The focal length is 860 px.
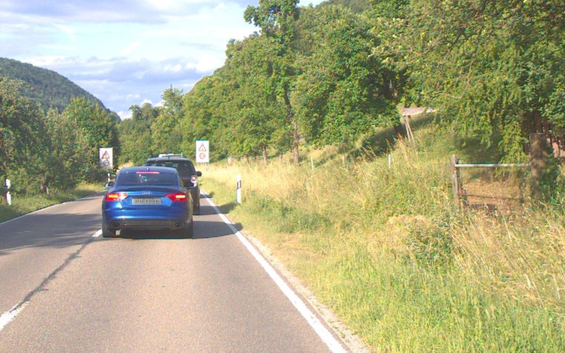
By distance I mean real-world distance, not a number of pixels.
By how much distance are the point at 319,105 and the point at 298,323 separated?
30.3 meters

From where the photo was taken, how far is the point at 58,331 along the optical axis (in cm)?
763

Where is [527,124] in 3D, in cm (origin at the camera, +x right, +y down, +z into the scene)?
(671, -138, 2426)

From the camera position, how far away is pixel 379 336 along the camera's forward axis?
7.42m

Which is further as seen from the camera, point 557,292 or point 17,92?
point 17,92

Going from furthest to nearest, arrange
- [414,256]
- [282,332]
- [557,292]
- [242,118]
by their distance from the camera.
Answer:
[242,118]
[414,256]
[557,292]
[282,332]

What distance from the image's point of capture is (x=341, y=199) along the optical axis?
21.6 m

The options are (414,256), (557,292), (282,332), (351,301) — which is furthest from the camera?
(414,256)

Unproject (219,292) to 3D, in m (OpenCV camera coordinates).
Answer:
(-0.74, 1.30, 10.06)

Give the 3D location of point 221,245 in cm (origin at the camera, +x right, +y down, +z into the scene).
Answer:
(-113, 121, 1575)

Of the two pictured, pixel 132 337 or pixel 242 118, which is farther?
pixel 242 118

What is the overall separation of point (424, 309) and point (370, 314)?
553 millimetres

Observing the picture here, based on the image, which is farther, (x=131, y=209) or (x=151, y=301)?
(x=131, y=209)

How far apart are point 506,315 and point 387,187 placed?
12.1 metres

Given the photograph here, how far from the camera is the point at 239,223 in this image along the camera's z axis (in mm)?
21073

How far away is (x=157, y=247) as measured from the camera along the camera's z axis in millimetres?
15181

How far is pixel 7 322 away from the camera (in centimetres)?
792

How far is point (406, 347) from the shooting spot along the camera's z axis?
690 centimetres

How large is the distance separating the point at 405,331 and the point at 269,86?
1376 inches

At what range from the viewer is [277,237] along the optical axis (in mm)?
16280

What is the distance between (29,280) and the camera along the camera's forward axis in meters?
10.8

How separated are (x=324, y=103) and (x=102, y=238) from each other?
2290 centimetres

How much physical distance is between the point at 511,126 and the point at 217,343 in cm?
1664
